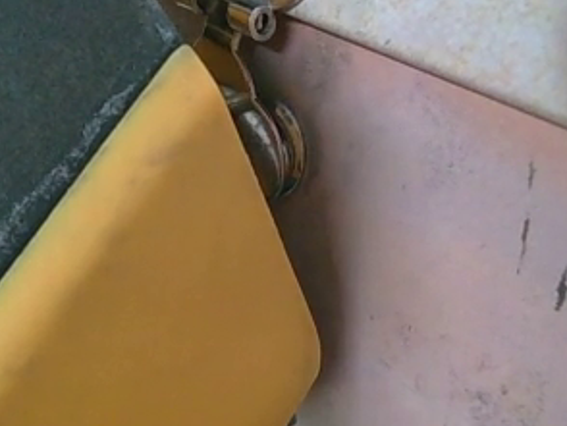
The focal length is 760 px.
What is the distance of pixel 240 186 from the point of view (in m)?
0.065

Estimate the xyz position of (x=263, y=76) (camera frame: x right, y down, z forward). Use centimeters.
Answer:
(-0.2, -1.5, 8.2)

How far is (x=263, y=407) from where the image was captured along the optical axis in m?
0.077

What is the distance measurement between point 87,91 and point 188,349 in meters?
0.023

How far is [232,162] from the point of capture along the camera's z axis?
0.063 metres

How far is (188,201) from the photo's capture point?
0.061 meters

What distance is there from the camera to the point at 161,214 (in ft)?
0.195

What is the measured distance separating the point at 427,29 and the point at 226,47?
0.083 feet

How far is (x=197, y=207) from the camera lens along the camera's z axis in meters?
0.062

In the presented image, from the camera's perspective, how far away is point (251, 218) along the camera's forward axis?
0.067 m

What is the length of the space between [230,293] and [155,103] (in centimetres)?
1.8

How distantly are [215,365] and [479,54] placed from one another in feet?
0.115

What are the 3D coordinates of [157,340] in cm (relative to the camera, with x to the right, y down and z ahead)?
(-1.1, 1.1, 6.2)

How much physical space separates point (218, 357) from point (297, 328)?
1.0cm

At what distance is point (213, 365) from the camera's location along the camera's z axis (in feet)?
0.225

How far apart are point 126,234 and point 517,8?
0.033 meters

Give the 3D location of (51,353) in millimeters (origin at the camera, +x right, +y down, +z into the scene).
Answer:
(-17, 11, 56)

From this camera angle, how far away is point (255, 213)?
0.067 metres
